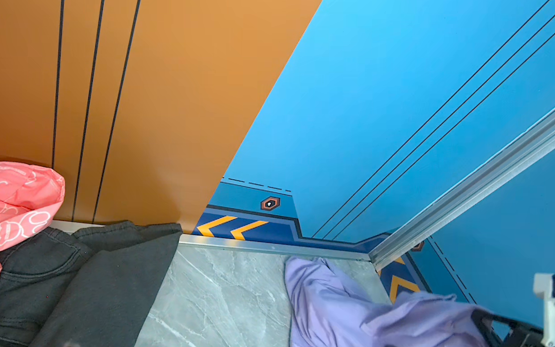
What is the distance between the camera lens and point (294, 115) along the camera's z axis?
505mm

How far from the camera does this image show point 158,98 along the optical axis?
407 mm

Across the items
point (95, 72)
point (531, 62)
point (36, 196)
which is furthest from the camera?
point (531, 62)

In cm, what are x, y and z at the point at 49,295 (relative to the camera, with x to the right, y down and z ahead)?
(-31.6, 15.7, 36.5)

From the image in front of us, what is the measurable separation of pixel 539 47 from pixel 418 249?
50.3cm

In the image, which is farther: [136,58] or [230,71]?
[230,71]

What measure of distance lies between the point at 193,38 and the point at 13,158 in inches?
12.47

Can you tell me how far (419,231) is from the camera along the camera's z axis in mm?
872

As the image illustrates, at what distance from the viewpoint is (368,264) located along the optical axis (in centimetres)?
88.6

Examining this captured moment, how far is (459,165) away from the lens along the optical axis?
2.461 feet

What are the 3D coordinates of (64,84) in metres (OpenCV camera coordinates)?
(-0.272, -0.106, 0.353)

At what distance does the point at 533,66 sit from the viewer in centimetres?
59.4

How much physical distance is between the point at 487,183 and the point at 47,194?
0.894 metres

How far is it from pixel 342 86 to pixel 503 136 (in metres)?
0.435

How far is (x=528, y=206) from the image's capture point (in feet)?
2.368

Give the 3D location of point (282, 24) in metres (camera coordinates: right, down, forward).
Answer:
(0.002, -0.174, 0.395)

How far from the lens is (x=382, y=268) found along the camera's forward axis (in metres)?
0.957

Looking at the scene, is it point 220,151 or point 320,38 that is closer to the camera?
point 320,38

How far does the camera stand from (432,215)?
84.8cm

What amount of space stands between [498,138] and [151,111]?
711 mm

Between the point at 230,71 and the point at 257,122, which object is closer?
the point at 230,71

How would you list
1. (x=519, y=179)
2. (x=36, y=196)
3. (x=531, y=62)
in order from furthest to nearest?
(x=519, y=179) > (x=531, y=62) > (x=36, y=196)

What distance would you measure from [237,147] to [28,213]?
0.319m
